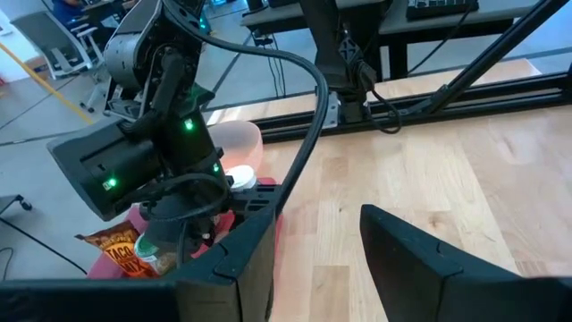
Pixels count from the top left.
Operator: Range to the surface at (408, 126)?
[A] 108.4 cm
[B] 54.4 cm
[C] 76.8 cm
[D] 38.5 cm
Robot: B
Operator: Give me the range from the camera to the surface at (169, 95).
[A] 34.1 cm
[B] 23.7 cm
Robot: B
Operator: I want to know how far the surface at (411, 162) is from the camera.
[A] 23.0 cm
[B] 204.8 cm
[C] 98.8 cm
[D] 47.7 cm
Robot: D
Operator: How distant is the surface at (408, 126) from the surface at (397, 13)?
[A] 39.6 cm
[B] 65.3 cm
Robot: A
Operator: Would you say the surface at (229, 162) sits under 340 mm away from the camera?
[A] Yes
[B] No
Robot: B
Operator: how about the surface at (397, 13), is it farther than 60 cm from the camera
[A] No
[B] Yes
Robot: B
